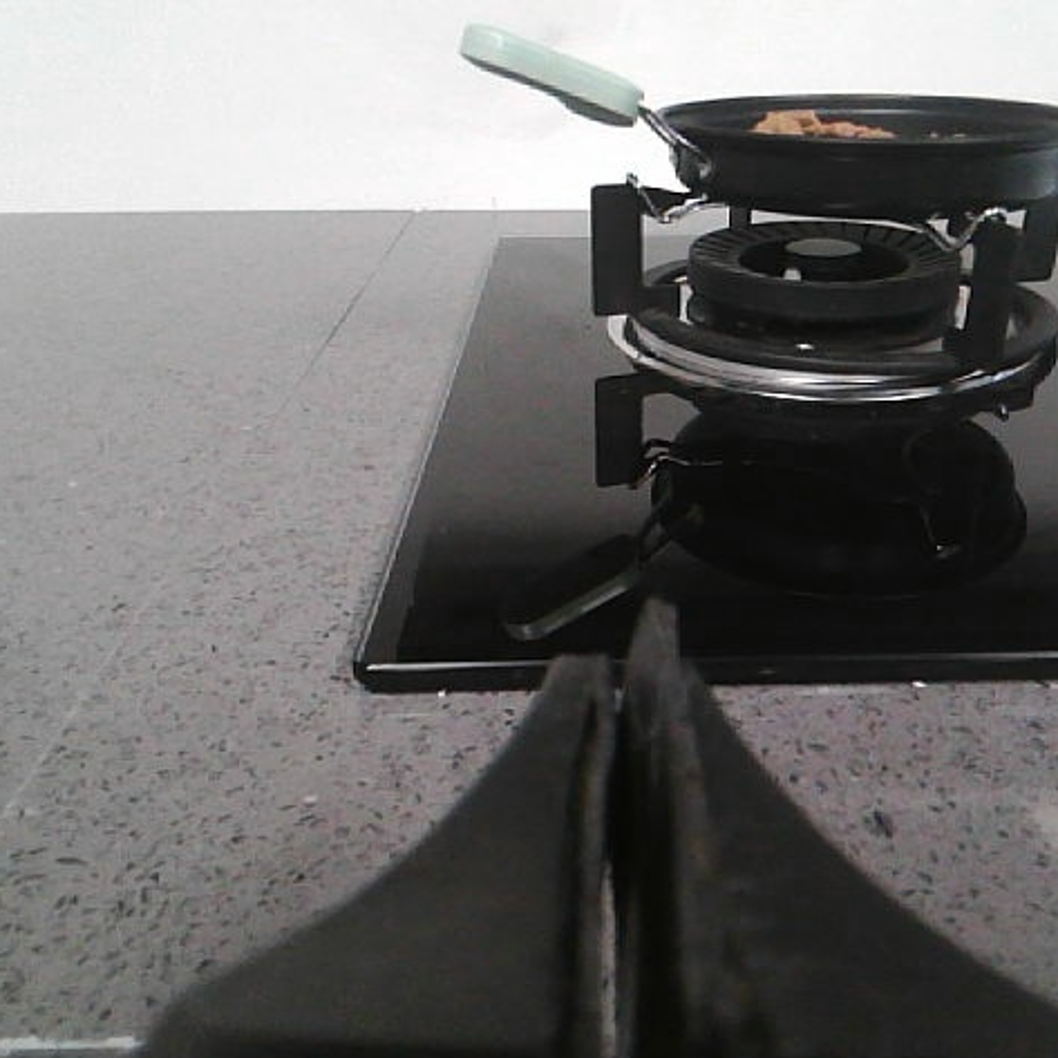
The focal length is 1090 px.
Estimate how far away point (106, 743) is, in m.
0.230
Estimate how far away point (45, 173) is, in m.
0.684
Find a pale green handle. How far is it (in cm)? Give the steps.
Position in the image: (600, 95)
Edges: (463, 40), (637, 109)
Size in the image = √((637 - 463)² + (109 - 40)²) = 187 px
Real size ≈ 6.2 cm
Distance = focal length · real size / size in the image = 1090 · 6.2 / 187 = 36.1 cm
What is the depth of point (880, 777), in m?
0.218
